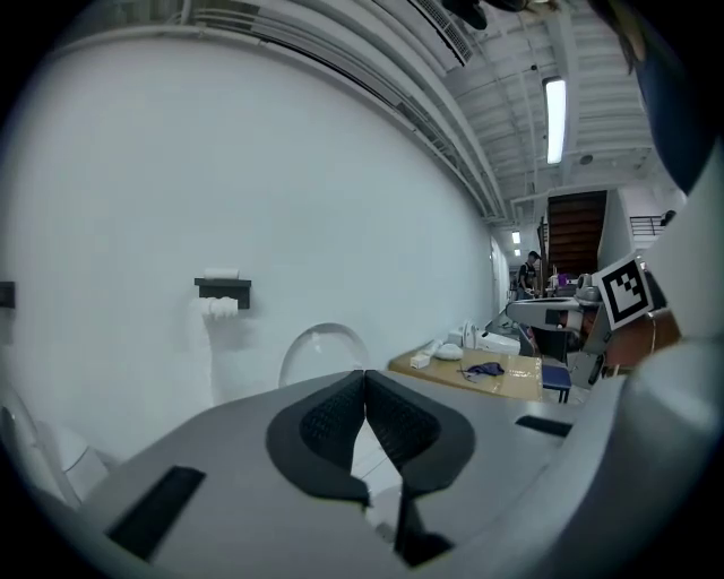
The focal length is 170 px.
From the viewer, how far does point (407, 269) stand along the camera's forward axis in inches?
43.86

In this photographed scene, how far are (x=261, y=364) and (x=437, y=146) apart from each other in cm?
233.2

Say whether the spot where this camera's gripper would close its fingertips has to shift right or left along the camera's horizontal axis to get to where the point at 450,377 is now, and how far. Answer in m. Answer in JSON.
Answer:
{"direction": "right", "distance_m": 0.430}

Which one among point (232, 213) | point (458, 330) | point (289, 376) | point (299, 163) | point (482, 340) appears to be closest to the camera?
point (289, 376)

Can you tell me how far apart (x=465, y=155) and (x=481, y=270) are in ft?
6.071

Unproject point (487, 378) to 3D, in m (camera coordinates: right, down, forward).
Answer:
(0.613, 0.436, 0.672)

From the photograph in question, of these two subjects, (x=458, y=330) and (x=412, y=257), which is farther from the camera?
(x=458, y=330)

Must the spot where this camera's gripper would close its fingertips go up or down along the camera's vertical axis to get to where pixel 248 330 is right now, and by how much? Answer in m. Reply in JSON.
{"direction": "down", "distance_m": 0.091}

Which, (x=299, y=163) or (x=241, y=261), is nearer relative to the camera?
(x=241, y=261)

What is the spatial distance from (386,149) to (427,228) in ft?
2.254

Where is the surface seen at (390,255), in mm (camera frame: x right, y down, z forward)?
(173, -209, 1006)

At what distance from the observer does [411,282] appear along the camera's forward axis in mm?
1138

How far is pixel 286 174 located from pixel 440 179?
1.715 meters

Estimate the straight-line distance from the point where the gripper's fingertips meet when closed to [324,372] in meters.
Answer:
0.454

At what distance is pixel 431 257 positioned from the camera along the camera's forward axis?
133.9 cm

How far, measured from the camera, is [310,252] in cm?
68.4

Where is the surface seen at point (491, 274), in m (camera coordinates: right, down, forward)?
(2.840, -0.339, 3.217)

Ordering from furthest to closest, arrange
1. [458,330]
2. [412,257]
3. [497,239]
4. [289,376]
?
[497,239] > [458,330] > [412,257] > [289,376]

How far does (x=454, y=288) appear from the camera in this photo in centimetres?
165.8

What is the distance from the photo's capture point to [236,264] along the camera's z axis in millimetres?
506

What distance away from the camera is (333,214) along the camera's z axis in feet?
2.475

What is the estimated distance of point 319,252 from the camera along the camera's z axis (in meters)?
0.710

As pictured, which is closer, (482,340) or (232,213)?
(232,213)

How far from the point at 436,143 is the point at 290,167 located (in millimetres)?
1663

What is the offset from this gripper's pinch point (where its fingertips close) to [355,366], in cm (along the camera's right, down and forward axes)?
(-3.0, 22.3, 46.7)

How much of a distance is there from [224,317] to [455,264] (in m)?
1.942

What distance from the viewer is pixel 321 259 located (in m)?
0.718
